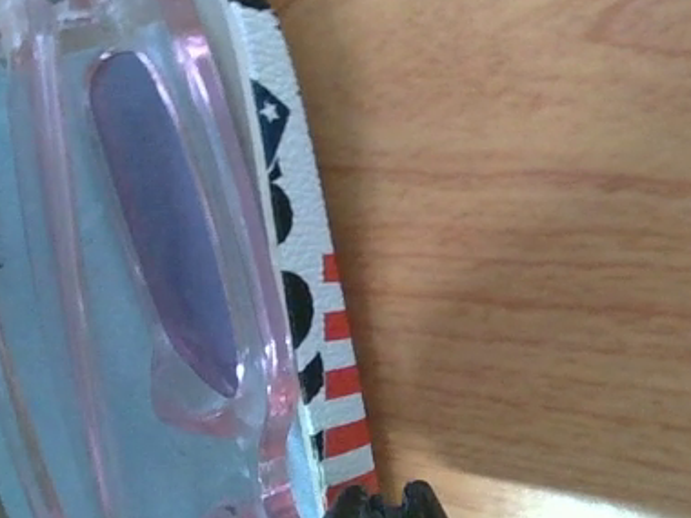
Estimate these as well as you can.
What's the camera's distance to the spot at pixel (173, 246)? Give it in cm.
roughly 9.9 cm

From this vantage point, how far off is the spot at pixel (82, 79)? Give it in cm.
roughly 9.8 cm

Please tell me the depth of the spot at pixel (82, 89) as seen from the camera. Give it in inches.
roughly 3.9 in

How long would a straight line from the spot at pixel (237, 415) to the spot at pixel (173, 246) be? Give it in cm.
roughly 2.5 cm

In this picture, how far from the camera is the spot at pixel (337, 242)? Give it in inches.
roughly 4.1 in

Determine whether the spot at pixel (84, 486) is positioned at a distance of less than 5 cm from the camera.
nope

